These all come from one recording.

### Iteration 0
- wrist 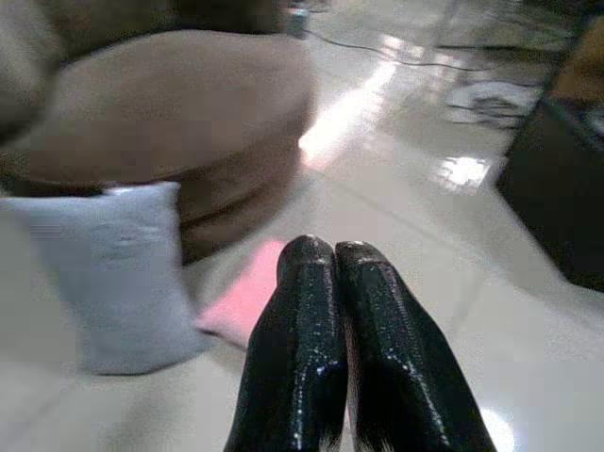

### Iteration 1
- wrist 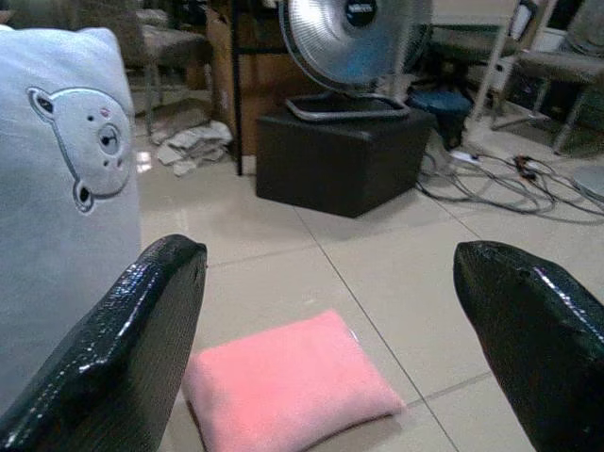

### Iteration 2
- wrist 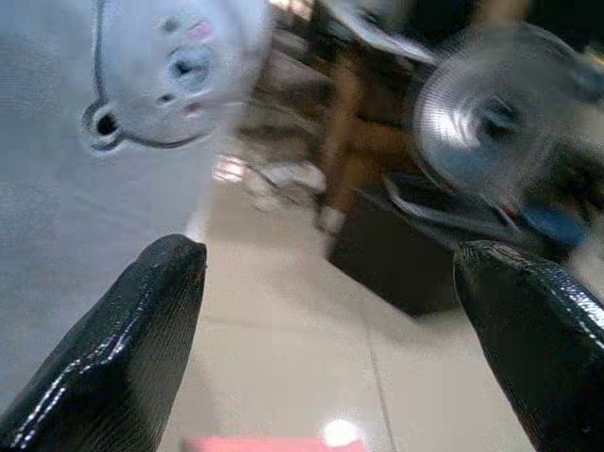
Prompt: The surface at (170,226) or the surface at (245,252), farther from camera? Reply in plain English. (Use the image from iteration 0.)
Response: Between the surface at (245,252) and the surface at (170,226), the one that lies farther from the camera is the surface at (245,252).

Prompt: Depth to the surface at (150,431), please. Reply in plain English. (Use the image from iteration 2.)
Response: Looking through the camera, the surface at (150,431) is about 72 millimeters away.

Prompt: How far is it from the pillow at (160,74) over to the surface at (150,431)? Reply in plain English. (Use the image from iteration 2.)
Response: The straight-line distance between the pillow at (160,74) and the surface at (150,431) is 160 millimeters.

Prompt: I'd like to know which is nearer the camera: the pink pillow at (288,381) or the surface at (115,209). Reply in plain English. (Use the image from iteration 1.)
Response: Looking at the pink pillow at (288,381) and the surface at (115,209), the camera sits closer to the surface at (115,209).

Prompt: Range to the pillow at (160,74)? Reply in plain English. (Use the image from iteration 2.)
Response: Relative to the camera, the pillow at (160,74) sits at a depth of 182 millimeters.

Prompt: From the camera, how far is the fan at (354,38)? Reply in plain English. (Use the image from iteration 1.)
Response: The depth at the fan at (354,38) is 1105 millimeters.

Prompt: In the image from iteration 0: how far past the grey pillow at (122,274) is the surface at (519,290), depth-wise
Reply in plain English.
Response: The additional distance from the camera to the surface at (519,290), beyond the grey pillow at (122,274), is 278 millimeters.

